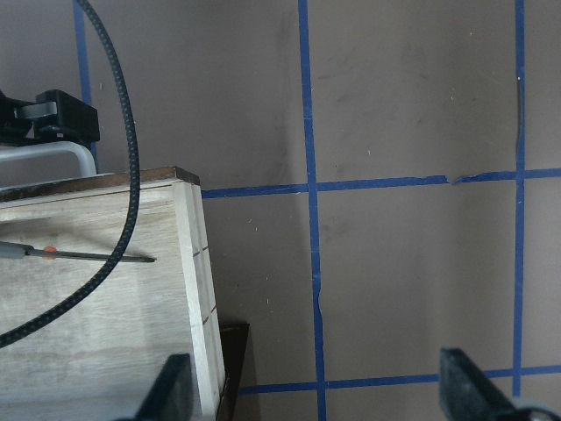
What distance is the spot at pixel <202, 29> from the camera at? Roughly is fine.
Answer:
438 mm
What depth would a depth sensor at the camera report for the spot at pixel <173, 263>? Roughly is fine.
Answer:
355 mm
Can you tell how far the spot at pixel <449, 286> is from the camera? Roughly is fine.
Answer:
480 mm
